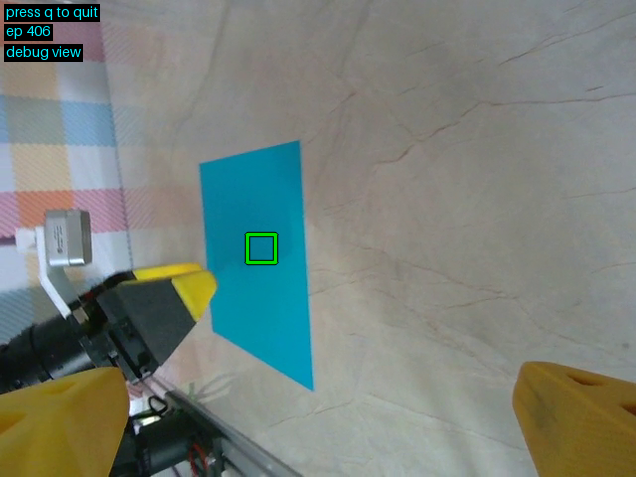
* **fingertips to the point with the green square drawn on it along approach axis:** 0.232 meters
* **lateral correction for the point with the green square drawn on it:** Left
